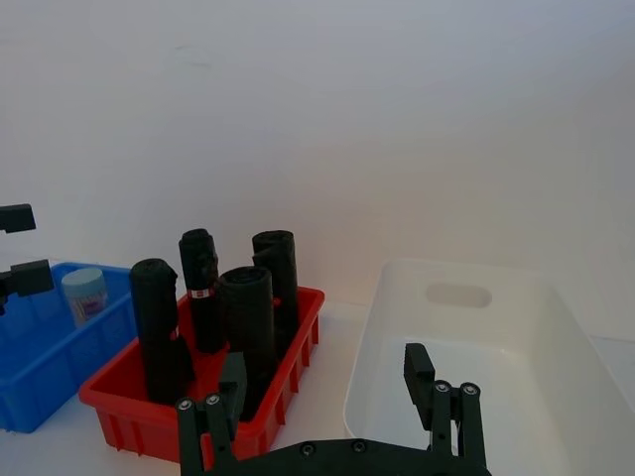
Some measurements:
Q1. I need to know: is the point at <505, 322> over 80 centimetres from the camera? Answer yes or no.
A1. No.

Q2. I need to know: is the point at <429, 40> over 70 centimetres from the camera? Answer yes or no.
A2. No.

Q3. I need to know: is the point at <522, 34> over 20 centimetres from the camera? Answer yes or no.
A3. Yes.

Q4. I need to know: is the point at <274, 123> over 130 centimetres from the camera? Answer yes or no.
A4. No.

